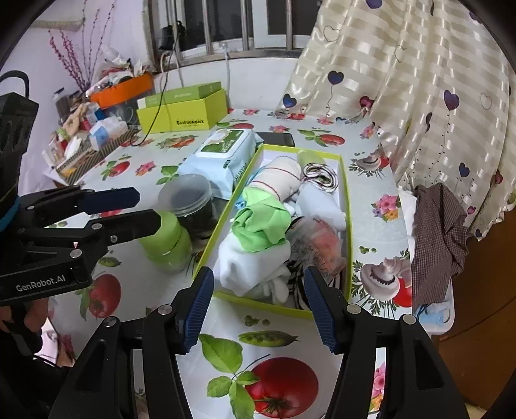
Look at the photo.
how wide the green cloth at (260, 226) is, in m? Something like 0.049 m.
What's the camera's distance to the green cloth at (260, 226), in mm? About 180 mm from the camera.
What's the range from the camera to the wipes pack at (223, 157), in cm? The depth is 27.7 cm.
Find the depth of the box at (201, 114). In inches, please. That's 18.7 in.
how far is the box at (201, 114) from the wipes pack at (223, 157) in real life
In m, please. Roughly 0.299 m.
